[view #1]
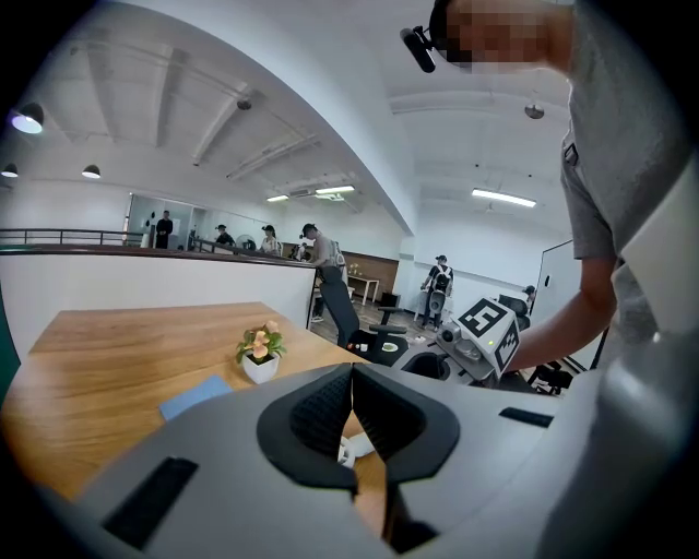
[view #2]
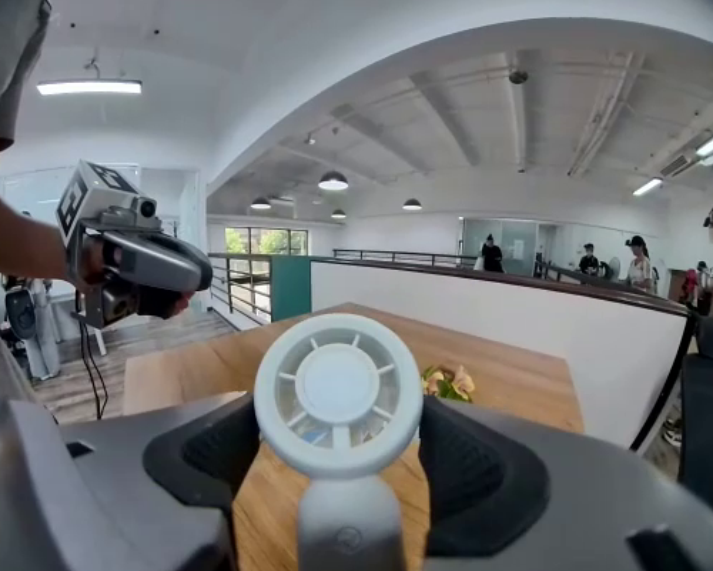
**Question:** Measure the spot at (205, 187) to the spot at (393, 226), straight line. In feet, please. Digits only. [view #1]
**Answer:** 20.5

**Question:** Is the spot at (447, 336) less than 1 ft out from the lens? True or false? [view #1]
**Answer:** true

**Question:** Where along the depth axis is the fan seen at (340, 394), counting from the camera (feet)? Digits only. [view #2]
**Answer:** 0.2

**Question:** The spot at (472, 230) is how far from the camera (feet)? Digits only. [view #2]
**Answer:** 18.7

